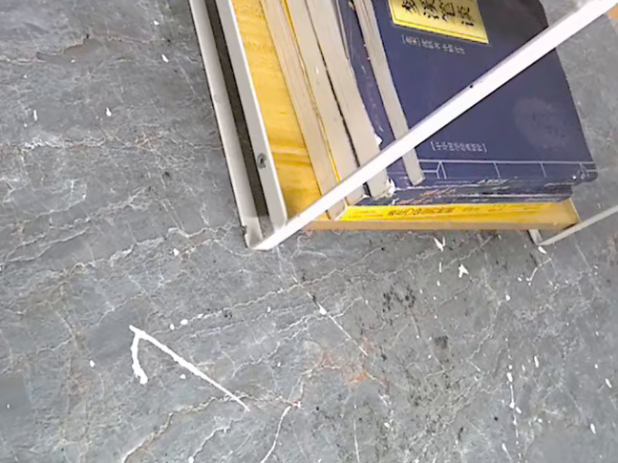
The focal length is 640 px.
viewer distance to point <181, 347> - 295 mm.
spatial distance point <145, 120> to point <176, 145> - 20 mm.
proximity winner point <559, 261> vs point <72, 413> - Point <72, 413>.
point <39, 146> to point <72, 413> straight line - 118 mm.
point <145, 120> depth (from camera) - 336 mm.
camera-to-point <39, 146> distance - 292 mm.
